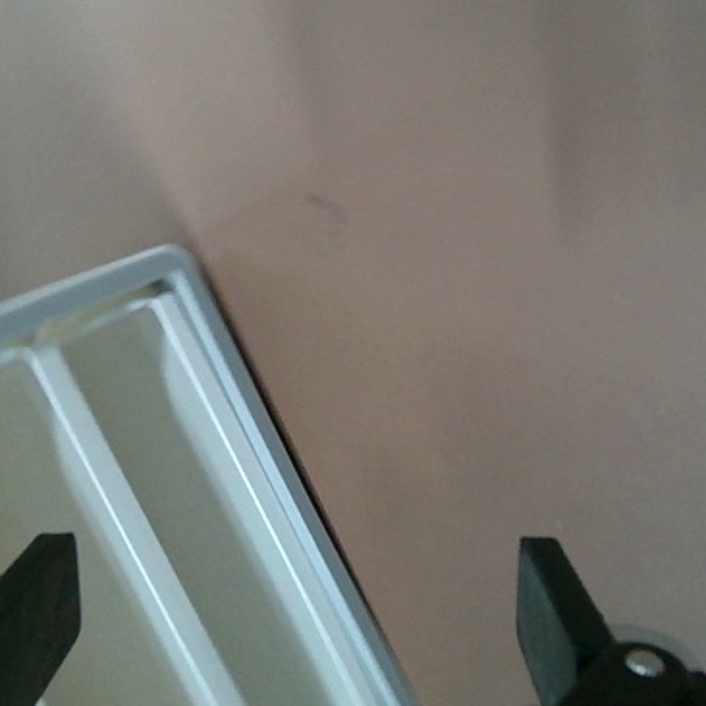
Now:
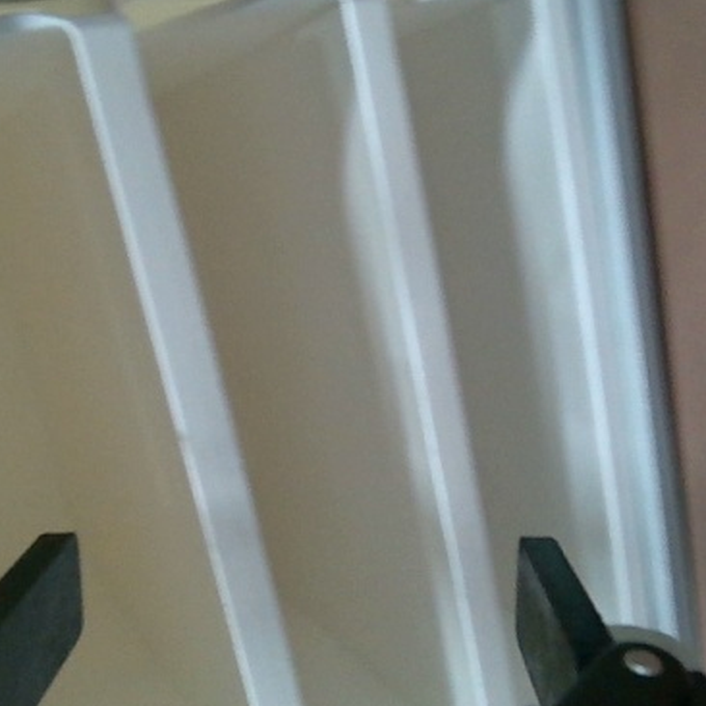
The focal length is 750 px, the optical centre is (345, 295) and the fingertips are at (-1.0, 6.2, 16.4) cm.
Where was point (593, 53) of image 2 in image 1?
[203, 329]
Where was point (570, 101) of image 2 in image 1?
[197, 360]
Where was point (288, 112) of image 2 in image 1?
[5, 429]
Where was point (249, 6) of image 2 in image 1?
out of view
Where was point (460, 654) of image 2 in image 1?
out of view
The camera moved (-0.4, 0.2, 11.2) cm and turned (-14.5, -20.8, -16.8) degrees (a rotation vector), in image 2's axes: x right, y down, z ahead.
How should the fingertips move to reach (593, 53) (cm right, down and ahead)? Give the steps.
Same point in image 1: (203, 329)
Lens distortion: small
Corrected for the turn = (203, 329) rotated by (14.5, 20.8, 16.8) degrees = (501, 135)
Disparity in x = 501 − 593 = -92 px
Pixels from centre = 501 − 345 = 156 px
Depth = (focal length × move right − pixels from centre × move ahead) / disparity = (750 × (-0.4) − 156 × 11.2) / (-92) = (-300 − 1747.2) / (-92) = -2047.2 / (-92) = 22.3 cm
Right of the camera = (x − centre x) × depth / focal length = (593 − 345) × 22.3 / 750 = 7.4 cm
Down from the camera = (y − centre y) × depth / focal length = (53 − 295) × 22.3 / 750 = -7.2 cm
From the fingertips = (right, down, depth) − fingertips = (7.4, -7.2, 22.3) − (-1.0, 6.2, 16.4) = (8.4, -13.4, 5.9) cm
Between the fingers? no
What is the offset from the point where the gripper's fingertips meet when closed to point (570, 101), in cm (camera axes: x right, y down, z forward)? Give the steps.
Same point in image 1: (197, 360)
Lens distortion: small
Corrected for the turn = (197, 360) rotated by (14.5, 20.8, 16.8) degrees = (486, 164)
Disparity in x = 486 − 570 = -84 px
Pixels from centre = 486 − 345 = 141 px
Depth = (focal length × move right − pixels from centre × move ahead) / disparity = (750 × (-0.4) − 141 × 11.2) / (-84) = (-300 − 1579.2) / (-84) = -1879.2 / (-84) = 22.4 cm
Right of the camera = (x − centre x) × depth / focal length = (570 − 345) × 22.4 / 750 = 6.7 cm
Down from the camera = (y − centre y) × depth / focal length = (101 − 295) × 22.4 / 750 = -5.8 cm
From the fingertips = (right, down, depth) − fingertips = (6.7, -5.8, 22.4) − (-1.0, 6.2, 16.4) = (7.7, -12.0, 6.0) cm
Between the fingers? no
